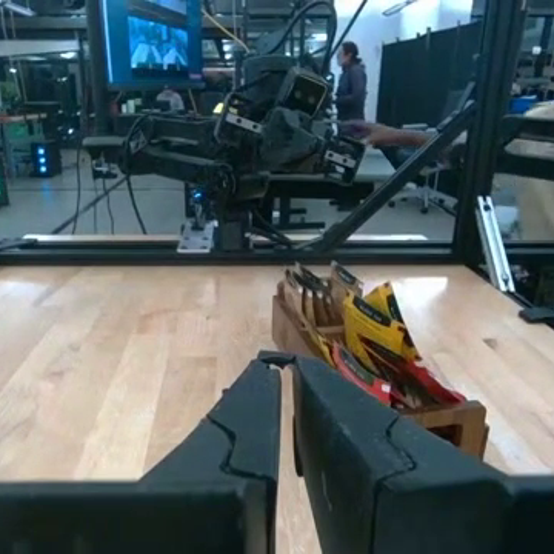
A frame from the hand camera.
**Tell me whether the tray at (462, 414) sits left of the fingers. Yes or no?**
no

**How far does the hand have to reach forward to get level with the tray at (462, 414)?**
~16.5 cm

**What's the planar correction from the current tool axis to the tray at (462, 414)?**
right 13.0 cm; down 12.7 cm

